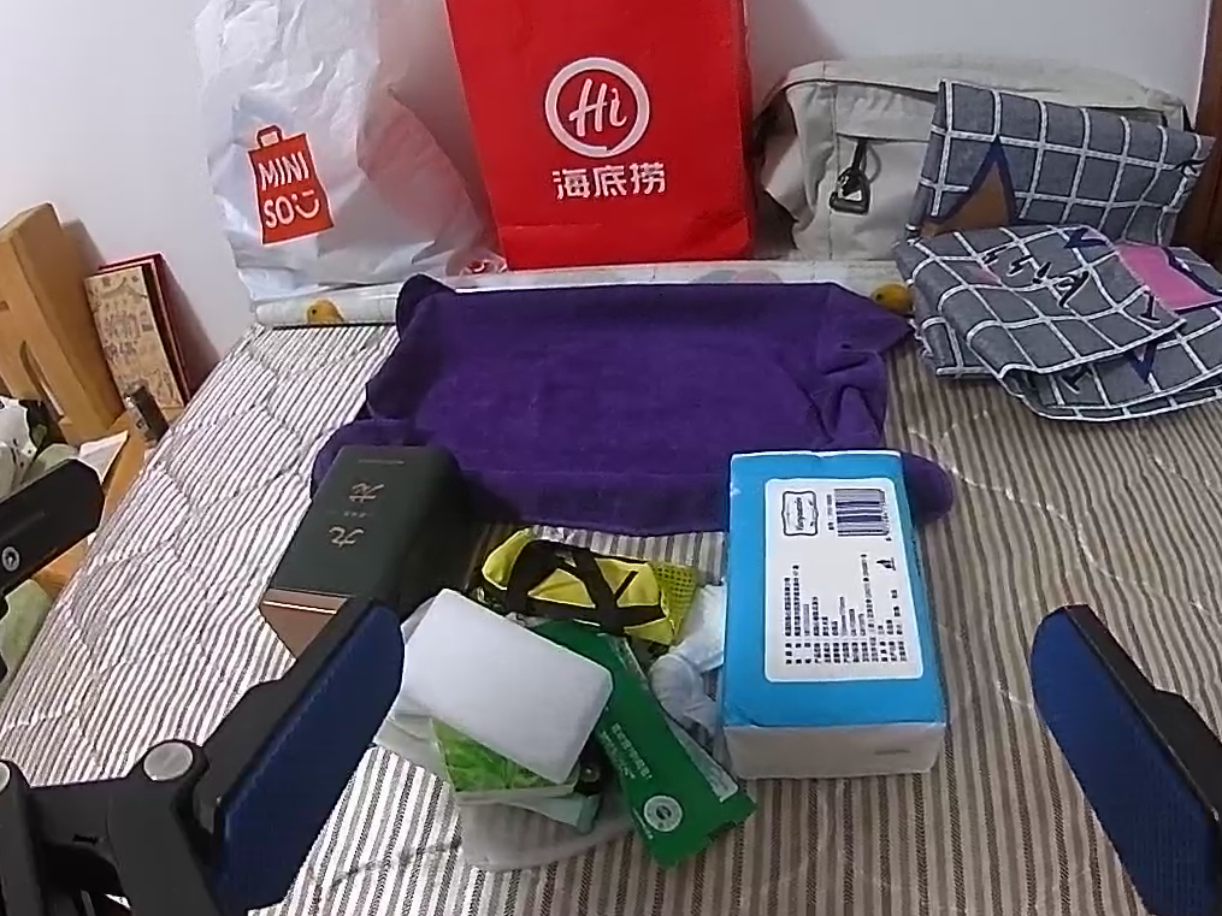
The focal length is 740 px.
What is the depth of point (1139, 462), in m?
0.44
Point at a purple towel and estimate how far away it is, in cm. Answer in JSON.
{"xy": [632, 395], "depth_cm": 51.3}
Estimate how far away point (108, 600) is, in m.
0.38
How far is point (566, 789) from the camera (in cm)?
28.2
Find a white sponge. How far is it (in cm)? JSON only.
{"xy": [512, 684], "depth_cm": 26.5}
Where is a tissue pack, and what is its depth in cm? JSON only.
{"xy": [831, 612], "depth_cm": 30.3}
